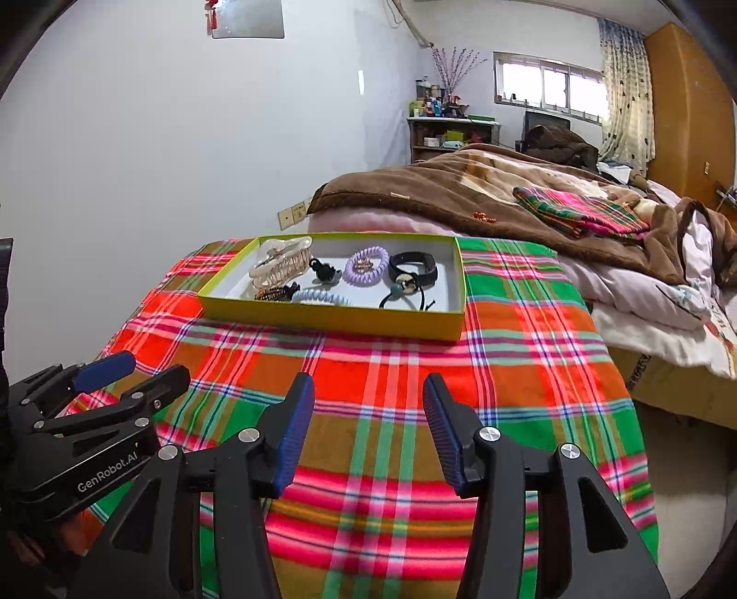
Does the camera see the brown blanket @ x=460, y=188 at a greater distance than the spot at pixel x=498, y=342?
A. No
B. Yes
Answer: B.
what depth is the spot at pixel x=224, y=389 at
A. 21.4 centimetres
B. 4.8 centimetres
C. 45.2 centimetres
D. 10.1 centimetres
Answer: A.
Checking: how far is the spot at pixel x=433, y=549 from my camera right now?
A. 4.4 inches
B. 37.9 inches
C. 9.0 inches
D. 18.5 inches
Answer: A.
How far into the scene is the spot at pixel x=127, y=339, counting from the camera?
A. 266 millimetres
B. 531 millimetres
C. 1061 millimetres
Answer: A.
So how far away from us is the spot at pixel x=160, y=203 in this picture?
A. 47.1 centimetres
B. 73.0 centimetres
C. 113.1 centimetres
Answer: B.
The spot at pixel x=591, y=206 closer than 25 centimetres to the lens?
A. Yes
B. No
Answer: B.
